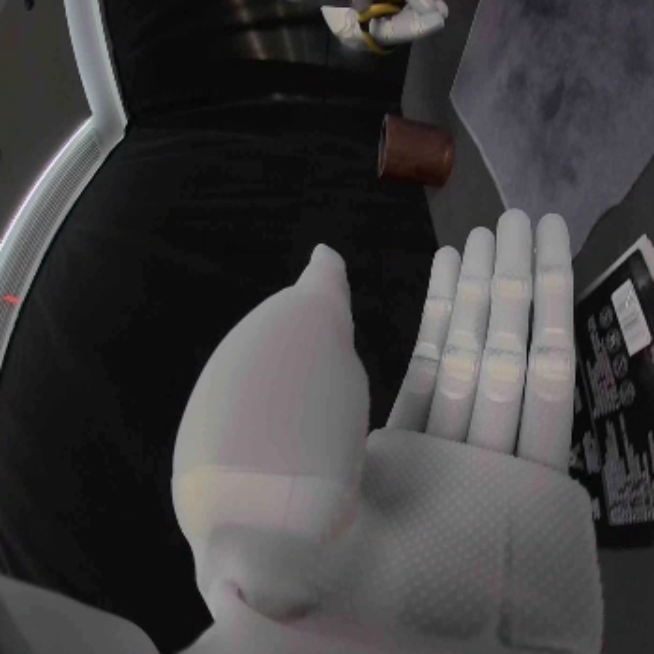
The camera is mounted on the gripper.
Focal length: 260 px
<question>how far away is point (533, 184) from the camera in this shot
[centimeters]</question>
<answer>About 15.7 centimetres.</answer>
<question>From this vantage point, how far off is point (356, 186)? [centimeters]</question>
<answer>About 90.7 centimetres.</answer>
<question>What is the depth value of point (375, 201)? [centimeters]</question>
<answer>About 88.1 centimetres.</answer>
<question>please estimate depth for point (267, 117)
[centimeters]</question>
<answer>About 108.1 centimetres.</answer>
